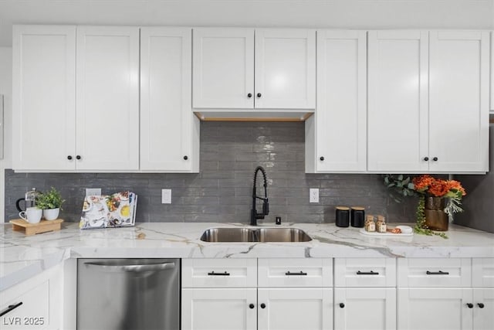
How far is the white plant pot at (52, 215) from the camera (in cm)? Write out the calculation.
Opposite edges: (42, 213), (59, 213)
True size ≈ 11.6 cm
Size in pixels = 59 − 42 = 17 px
Focal length ≈ 270 px
Distance from the camera = focal length × true size / size in pixels = 270 × 11.6 / 17 = 184.2 cm
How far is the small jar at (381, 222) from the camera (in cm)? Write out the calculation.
Opposite edges: (381, 215), (381, 232)
True size ≈ 12.2 cm
Size in pixels = 232 − 215 = 17 px
Distance from the camera = focal length × true size / size in pixels = 270 × 12.2 / 17 = 193.8 cm
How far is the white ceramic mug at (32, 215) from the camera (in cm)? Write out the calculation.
Opposite edges: (18, 214), (42, 214)
True size ≈ 15.6 cm
Size in pixels = 42 − 18 = 24 px
Distance from the camera = focal length × true size / size in pixels = 270 × 15.6 / 24 = 175.5 cm
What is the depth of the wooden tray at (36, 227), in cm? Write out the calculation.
Opposite edges: (11, 226), (61, 226)
True size ≈ 33.9 cm
Size in pixels = 61 − 11 = 50 px
Distance from the camera = focal length × true size / size in pixels = 270 × 33.9 / 50 = 183.1 cm
